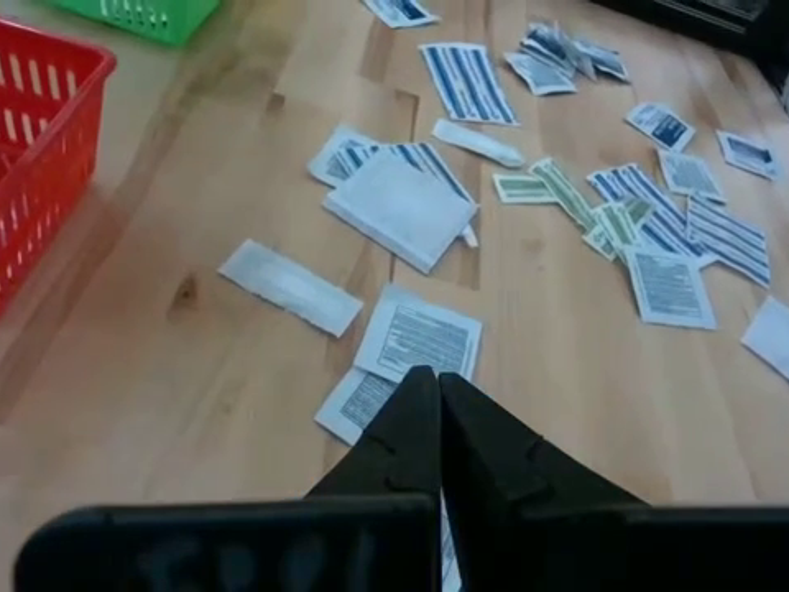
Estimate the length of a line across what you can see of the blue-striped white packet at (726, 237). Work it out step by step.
True size ~ 6.3 cm
Opposite edges: (687, 215), (769, 262)
Size in pixels = sqrt((769 - 687)**2 + (262 - 215)**2) = 95 px
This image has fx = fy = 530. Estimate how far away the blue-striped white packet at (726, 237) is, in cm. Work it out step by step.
Depth = focal length * true size / size in pixels = 530 * 6.3 / 95 = 35.1 cm
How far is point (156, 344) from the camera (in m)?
0.199
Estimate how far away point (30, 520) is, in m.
0.155
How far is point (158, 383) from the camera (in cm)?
19.0
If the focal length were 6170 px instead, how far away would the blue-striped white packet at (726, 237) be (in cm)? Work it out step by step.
Depth = focal length * true size / size in pixels = 6170 * 6.3 / 95 = 409.2 cm
